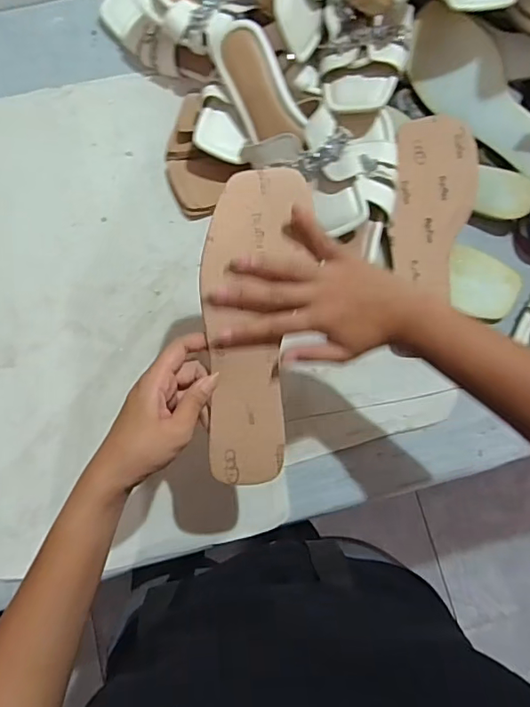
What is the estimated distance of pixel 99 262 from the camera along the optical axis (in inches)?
22.28

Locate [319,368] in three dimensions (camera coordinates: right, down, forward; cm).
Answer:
(5.8, 1.6, 56.1)

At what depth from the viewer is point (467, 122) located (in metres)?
0.59

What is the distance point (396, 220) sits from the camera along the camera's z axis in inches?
22.09

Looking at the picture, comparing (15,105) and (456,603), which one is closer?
(15,105)

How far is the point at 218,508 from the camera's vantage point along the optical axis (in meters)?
0.51

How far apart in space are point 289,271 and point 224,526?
0.890ft

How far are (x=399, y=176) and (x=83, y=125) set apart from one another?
37.4 centimetres

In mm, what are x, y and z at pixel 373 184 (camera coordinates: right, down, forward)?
(111, -175, 536)

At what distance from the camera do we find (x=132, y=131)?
23.70 inches

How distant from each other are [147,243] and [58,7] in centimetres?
34.0

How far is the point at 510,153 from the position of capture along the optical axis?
590 mm

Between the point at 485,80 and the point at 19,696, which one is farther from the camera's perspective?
the point at 485,80

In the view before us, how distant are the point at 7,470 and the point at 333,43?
1.845 feet

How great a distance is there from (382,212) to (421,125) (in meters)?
0.11

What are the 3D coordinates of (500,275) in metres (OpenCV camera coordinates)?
(0.256, -0.086, 0.578)

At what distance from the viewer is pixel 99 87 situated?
0.61 metres

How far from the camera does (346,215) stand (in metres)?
0.54

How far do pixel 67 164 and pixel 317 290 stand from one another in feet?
1.26

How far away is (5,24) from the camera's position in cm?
61.2

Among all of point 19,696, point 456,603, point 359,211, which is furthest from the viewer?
point 456,603

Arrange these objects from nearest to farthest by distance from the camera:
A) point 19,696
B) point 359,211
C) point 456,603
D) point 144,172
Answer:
point 19,696 → point 359,211 → point 144,172 → point 456,603
